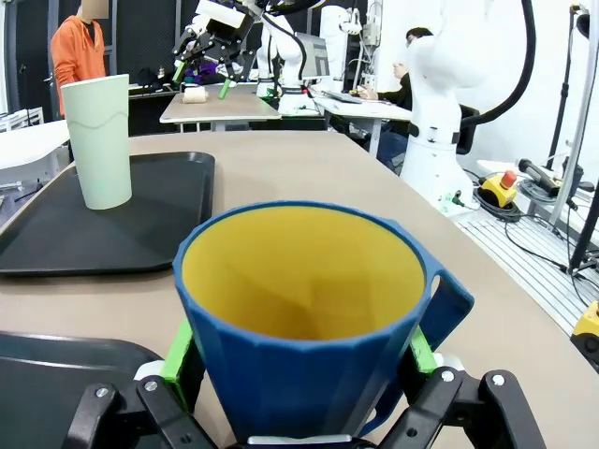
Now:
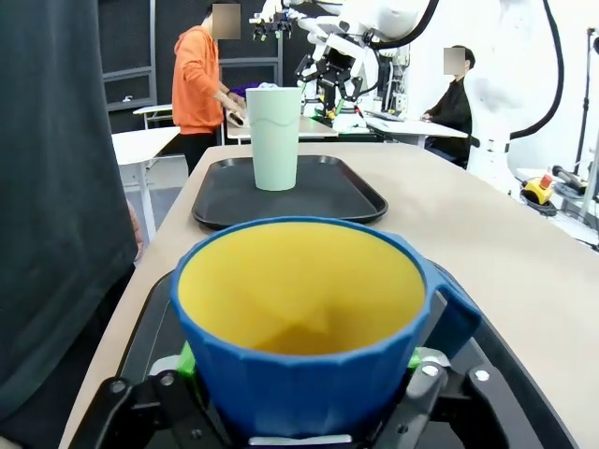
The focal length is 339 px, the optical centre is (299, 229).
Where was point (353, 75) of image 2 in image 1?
[242, 49]
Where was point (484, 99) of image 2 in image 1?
[427, 76]
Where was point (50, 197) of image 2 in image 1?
out of view
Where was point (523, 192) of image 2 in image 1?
[480, 191]
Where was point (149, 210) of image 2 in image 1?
hidden
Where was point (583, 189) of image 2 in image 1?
[556, 190]
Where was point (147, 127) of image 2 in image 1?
hidden
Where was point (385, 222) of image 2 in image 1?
hidden
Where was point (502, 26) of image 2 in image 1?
out of view
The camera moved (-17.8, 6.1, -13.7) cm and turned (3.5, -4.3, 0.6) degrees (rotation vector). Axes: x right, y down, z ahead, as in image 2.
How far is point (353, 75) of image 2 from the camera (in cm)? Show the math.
Match in image 1: (242, 49)
Lens distortion: too large to triangulate
Estimated depth ≈ 68.4 cm
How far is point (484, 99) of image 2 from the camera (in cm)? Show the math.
Match in image 1: (427, 76)
Lens distortion: too large to triangulate
Estimated depth ≈ 75.7 cm
